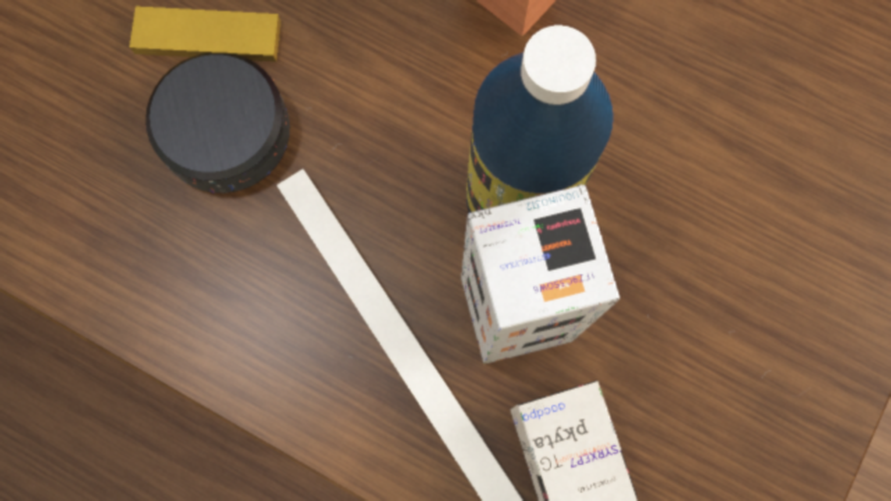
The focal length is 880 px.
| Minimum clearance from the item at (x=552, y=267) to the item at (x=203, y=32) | 0.19 metres |
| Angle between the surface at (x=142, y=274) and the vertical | 90° |
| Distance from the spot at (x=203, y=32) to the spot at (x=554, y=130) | 0.29 metres |
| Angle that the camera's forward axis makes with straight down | 13° |
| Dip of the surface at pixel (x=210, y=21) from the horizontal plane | 0° |
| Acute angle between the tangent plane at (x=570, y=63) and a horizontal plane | 0° |
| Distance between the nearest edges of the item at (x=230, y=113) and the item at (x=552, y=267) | 0.14 metres |
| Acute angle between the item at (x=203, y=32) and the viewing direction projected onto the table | 87° |
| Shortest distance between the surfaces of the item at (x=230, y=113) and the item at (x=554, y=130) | 0.12 metres |
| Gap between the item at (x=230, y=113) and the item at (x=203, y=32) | 0.01 metres |
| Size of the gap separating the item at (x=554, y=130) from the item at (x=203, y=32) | 0.15 metres |
